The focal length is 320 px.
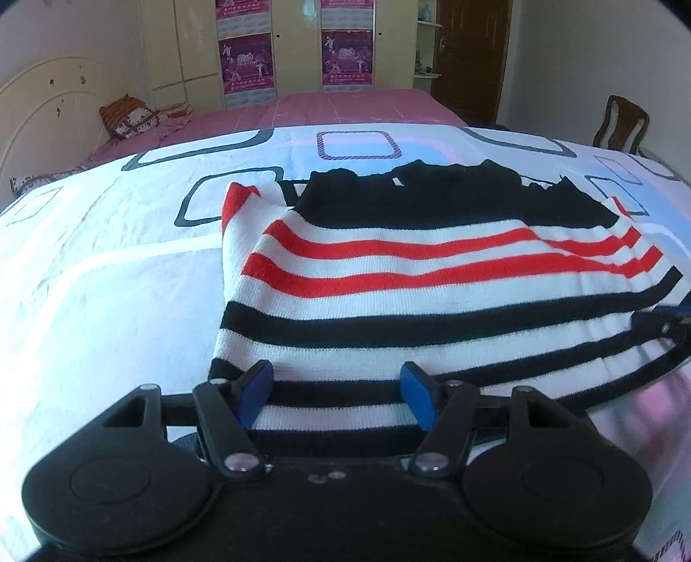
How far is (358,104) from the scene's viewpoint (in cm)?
138.3

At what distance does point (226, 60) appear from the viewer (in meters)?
1.761

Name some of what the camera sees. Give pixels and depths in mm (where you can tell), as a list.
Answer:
- pillow (130,115): 1301 mm
- wooden chair (622,123)
- brown door (471,56): 2262 mm
- pink bed (346,108): 1318 mm
- small knit sweater (410,277): 187 mm
- white patterned sheet (108,268): 228 mm

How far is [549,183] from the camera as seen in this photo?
327mm

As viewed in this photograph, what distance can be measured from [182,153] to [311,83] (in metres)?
2.089

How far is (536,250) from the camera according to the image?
193 millimetres

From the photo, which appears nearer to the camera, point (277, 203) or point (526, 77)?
point (277, 203)

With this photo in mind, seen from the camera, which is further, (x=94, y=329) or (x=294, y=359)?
(x=94, y=329)

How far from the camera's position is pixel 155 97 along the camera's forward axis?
180.7 cm

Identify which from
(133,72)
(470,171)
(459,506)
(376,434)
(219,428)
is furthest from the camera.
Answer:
(133,72)

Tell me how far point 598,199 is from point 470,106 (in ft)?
10.060

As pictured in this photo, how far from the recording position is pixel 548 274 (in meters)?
0.179

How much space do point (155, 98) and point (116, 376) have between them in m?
2.566

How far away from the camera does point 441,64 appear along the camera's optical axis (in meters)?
2.313

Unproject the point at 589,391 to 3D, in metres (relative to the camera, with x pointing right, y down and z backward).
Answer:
(0.149, 0.058, -0.141)

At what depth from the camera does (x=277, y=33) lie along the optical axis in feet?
5.540

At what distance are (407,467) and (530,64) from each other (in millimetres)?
3494

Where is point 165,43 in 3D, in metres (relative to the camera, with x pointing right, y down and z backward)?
(-1.246, -1.790, -1.525)
